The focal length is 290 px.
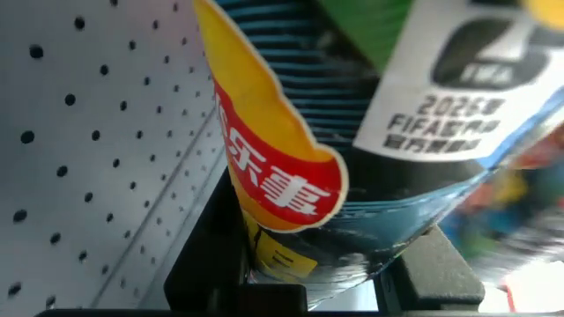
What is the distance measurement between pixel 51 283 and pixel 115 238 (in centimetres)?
4.4

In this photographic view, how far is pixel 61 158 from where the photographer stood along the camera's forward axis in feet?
0.460

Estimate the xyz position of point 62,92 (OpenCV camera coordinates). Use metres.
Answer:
(-0.101, -0.031, 0.133)

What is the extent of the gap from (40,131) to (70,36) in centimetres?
4.5

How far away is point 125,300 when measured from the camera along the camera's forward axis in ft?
0.700

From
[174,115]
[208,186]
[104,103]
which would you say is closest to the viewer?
[104,103]

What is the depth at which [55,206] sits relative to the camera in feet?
0.470

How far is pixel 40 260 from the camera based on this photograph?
5.54 inches

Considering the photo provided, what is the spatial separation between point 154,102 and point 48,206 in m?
0.088

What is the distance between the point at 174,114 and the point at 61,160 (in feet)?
0.298

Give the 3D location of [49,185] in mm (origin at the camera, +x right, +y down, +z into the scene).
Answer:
(-110, 12, 137)

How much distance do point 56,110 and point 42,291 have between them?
0.303ft

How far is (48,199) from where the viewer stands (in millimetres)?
139

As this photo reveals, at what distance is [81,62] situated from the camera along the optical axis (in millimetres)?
140

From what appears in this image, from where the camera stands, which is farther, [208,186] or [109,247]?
[208,186]

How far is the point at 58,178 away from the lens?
140 mm

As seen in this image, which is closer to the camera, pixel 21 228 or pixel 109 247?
pixel 21 228

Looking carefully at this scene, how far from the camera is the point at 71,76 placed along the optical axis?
0.447ft

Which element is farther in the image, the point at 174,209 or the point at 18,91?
the point at 174,209

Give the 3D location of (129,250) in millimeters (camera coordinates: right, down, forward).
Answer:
(-109, 64, 207)

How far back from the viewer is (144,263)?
22.7 centimetres

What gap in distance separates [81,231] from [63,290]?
0.107 ft

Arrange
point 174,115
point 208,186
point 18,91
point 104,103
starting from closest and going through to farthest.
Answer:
1. point 18,91
2. point 104,103
3. point 174,115
4. point 208,186
